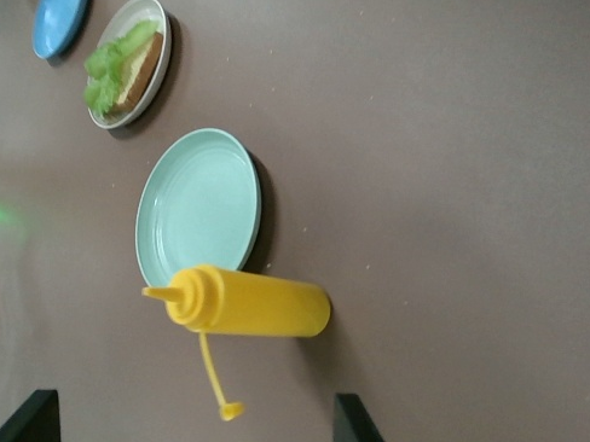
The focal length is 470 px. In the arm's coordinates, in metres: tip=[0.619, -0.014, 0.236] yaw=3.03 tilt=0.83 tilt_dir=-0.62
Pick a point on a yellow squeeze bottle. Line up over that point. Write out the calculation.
Yellow squeeze bottle: pixel (210, 300)
Going straight down, the gripper lands at: (444, 374)
Error right in the image: about -0.093 m
Error up in the image: about 0.051 m
Image right, in the arm's axes = (cos(yaw), sin(yaw)) = (cos(3.03), sin(3.03)) = (-0.994, 0.111)
Image up, in the arm's axes = (-sin(yaw), cos(yaw)) = (-0.111, -0.994)
Move = error right * image right + error up * image up = -0.093 * (-0.994, 0.111) + 0.051 * (-0.111, -0.994) = (0.087, -0.061) m
Target = tip + move = (0.619, -0.014) + (0.087, -0.061) = (0.706, -0.075) m
Length of the move = sqrt(0.087^2 + (-0.061)^2) = 0.106 m
Lined up to begin with (within 0.02 m)? 0.106 >= 0.02, so no
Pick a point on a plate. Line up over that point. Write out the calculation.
Plate: pixel (200, 203)
Going straight down, the gripper lands at: (444, 374)
Error right in the image: about -0.249 m
Error up in the image: about 0.185 m
Image right, in the arm's axes = (cos(yaw), sin(yaw)) = (cos(3.03), sin(3.03)) = (-0.994, 0.111)
Image up, in the arm's axes = (-sin(yaw), cos(yaw)) = (-0.111, -0.994)
Move = error right * image right + error up * image up = -0.249 * (-0.994, 0.111) + 0.185 * (-0.111, -0.994) = (0.227, -0.212) m
Target = tip + move = (0.619, -0.014) + (0.227, -0.212) = (0.846, -0.226) m
Length of the move = sqrt(0.227^2 + (-0.212)^2) = 0.311 m
Lined up to begin with (within 0.02 m)? 0.311 >= 0.02, so no
